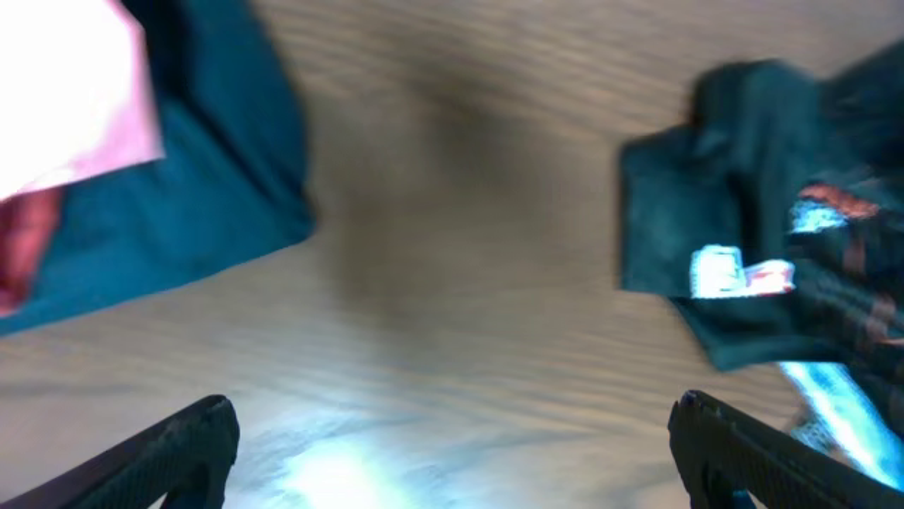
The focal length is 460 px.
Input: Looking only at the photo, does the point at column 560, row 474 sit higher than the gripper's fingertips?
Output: No.
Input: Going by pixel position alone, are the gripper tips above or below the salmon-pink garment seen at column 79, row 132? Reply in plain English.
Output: In the photo, the gripper tips are below the salmon-pink garment seen at column 79, row 132.
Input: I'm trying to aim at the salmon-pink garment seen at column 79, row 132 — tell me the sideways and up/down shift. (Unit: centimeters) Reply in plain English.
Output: For a straight-on approach to the salmon-pink garment seen at column 79, row 132, shift the end effector 13.6 cm to the left and 4.0 cm up.
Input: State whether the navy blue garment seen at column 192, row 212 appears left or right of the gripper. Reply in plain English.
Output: To bring the tool in line with the navy blue garment seen at column 192, row 212, nudge it left.
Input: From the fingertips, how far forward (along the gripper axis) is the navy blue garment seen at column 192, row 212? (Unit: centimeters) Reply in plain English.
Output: Only counting the approach direction, the navy blue garment seen at column 192, row 212 is forward of the fingertip plane by 12.6 cm.
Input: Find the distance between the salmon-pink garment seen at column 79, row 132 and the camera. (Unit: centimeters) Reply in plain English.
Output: The distance between the lens and the salmon-pink garment seen at column 79, row 132 is 16.5 cm.
